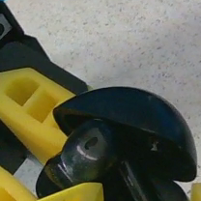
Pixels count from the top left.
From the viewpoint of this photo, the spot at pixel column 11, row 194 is 4.8 in away.
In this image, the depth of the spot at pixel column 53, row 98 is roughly 5.5 in.
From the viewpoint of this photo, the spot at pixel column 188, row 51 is 15.0 in away.
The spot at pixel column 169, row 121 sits 4.0 in from the camera.
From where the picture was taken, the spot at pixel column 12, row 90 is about 5.6 in away.
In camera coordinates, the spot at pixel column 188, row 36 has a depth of 15.4 in.
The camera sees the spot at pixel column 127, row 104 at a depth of 4.2 in.
